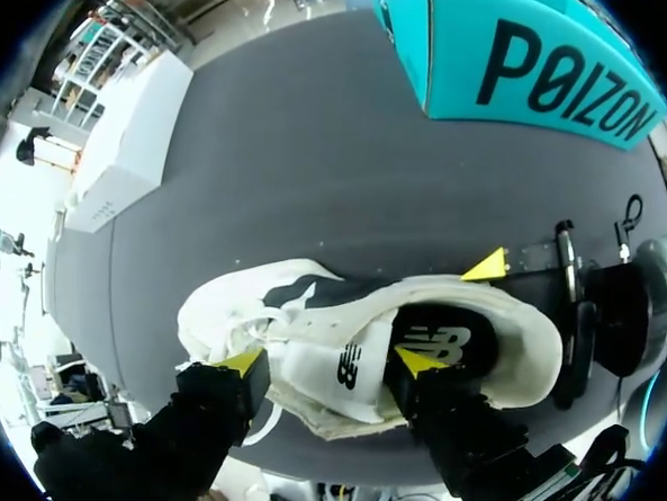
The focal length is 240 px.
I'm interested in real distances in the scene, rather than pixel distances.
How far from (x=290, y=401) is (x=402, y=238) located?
0.493 feet

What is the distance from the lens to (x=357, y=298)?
0.389ft

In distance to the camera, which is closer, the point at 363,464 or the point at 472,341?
the point at 472,341

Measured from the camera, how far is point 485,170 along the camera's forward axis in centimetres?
18.2

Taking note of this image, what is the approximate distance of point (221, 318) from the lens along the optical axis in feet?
0.535

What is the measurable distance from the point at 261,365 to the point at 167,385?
0.307m

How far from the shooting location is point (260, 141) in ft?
0.816

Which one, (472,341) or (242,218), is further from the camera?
(242,218)

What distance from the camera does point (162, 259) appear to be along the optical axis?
10.62 inches

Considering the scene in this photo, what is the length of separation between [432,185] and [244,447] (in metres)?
0.364

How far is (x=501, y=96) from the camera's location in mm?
146

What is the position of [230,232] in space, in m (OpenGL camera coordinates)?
(-0.112, 0.020, -0.241)

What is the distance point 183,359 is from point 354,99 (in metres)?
0.379

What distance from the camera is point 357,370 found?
0.291 ft

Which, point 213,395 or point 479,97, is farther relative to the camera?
point 479,97

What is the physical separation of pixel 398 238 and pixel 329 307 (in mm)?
104

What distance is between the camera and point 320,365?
103 mm

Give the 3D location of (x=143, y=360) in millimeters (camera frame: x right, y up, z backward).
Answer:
(-316, -179, -268)

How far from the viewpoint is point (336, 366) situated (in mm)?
97

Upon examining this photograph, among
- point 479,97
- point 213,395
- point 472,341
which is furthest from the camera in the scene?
point 479,97

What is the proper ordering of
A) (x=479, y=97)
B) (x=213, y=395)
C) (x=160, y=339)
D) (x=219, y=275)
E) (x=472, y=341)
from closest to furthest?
(x=213, y=395) → (x=472, y=341) → (x=479, y=97) → (x=219, y=275) → (x=160, y=339)

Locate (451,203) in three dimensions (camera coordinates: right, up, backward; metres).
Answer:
(0.103, 0.042, -0.188)

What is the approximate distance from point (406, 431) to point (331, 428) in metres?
0.139
